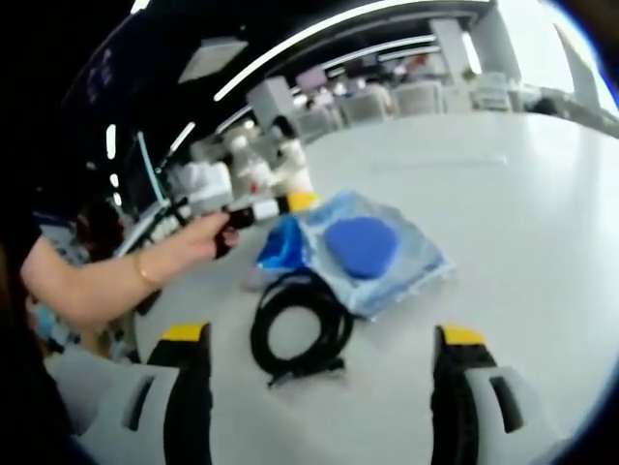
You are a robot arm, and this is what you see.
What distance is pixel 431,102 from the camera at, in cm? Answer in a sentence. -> The distance from the camera to pixel 431,102 is 116.4 centimetres.
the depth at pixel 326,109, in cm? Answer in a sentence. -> Measured from the camera, pixel 326,109 is 252.6 centimetres away.
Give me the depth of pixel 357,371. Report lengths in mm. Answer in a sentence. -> Relative to the camera, pixel 357,371 sits at a depth of 135 millimetres.
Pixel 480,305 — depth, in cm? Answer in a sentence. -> Pixel 480,305 appears at a camera distance of 12.7 centimetres.
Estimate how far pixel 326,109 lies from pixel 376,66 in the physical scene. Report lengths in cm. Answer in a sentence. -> The direct distance between pixel 376,66 and pixel 326,109 works out to 111.1 centimetres.
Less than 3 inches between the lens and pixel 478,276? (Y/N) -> N
